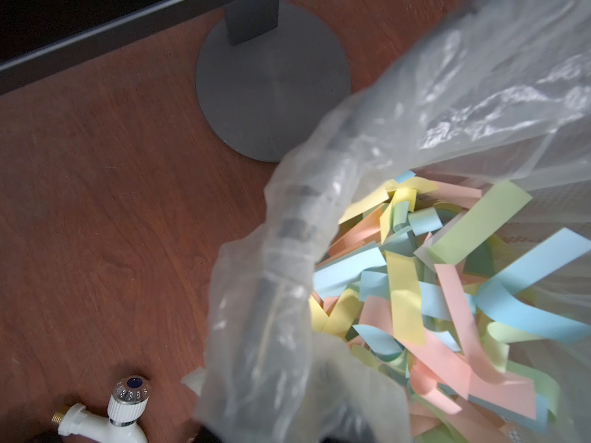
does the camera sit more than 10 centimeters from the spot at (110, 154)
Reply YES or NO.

YES

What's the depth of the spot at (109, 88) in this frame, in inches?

around 11.7 inches

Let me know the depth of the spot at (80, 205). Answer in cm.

around 28.4 centimeters

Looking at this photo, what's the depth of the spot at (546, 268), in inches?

around 6.0 inches

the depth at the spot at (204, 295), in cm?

around 29.2 centimeters

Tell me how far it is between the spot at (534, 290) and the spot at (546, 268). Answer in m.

around 0.024 meters

